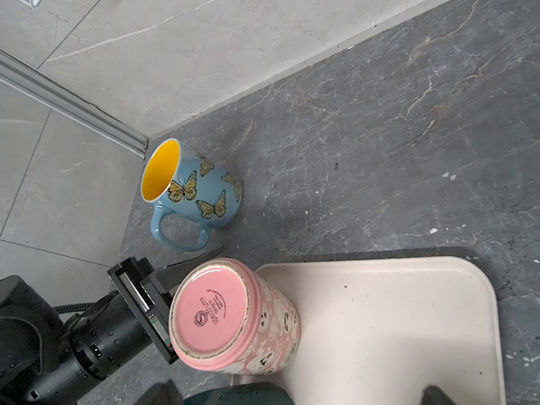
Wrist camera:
Look at the pink mug seen at <235, 326>. Is the handle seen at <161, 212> closer to the camera than that, or farther?
a. closer b. farther
b.

To reach the beige tray seen at <398, 320>, which way would the pink mug seen at <235, 326> need to slide across the image, right or left?
a. left b. right
b.

Along the horizontal axis of the image, is the beige tray seen at <398, 320> left or right of the handle?
a. right b. left
a.

To get to the blue butterfly mug seen at <187, 186> in this view, which way must the beige tray seen at <398, 320> slide, left or right?
a. left b. right
a.

depth check: moving the blue butterfly mug seen at <187, 186> to the pink mug seen at <235, 326>, does it go closer to the camera or farther from it?
a. closer b. farther
a.

To reach the blue butterfly mug seen at <187, 186>, which vertical direction in the picture must the pink mug seen at <235, 326> travel?
a. up b. down
a.

In the image, is the pink mug seen at <235, 326> up or down from the handle?
a. up b. down
b.

